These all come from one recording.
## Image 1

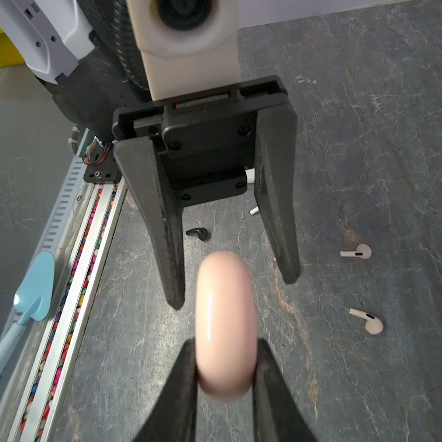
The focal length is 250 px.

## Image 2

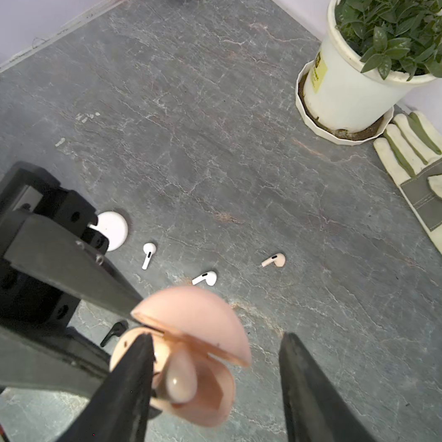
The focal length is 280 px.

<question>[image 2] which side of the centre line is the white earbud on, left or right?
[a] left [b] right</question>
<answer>a</answer>
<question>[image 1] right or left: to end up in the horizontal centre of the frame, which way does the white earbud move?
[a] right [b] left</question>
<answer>b</answer>
